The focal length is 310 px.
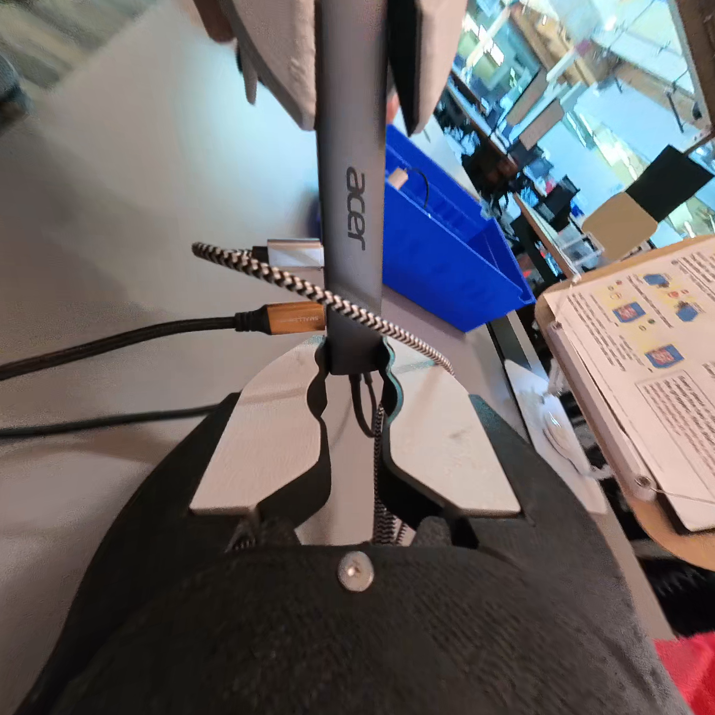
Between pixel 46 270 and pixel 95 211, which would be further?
pixel 95 211

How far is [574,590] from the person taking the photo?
0.052m

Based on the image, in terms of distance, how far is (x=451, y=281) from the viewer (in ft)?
1.261

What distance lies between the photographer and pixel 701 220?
16.399ft

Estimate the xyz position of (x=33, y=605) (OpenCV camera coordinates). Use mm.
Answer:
(-122, 93, 114)

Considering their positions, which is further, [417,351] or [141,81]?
[141,81]

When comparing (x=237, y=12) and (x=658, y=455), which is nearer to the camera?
(x=237, y=12)

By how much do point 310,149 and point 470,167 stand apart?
3461 mm

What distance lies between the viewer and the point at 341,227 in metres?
0.099

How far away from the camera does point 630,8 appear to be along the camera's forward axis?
4.507 meters

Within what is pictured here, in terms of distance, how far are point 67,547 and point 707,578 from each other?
5.905 feet

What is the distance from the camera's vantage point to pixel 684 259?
1.241 ft

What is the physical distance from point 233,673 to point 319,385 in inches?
2.70

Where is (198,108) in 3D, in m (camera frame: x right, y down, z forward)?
(-0.178, -0.279, 0.342)

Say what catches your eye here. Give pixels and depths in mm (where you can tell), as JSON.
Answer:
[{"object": "black cable", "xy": [108, 344]}, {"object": "black-and-white braided cable", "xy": [345, 305]}, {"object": "blue bin", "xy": [444, 245], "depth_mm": 340}, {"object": "grey USB hub", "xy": [351, 190], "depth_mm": 94}, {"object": "silver plug", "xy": [294, 253], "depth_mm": 110}, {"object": "copper plug", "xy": [296, 318], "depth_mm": 107}]

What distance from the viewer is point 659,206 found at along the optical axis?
148.0cm

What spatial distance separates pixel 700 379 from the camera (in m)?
0.322

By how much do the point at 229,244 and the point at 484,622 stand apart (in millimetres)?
293
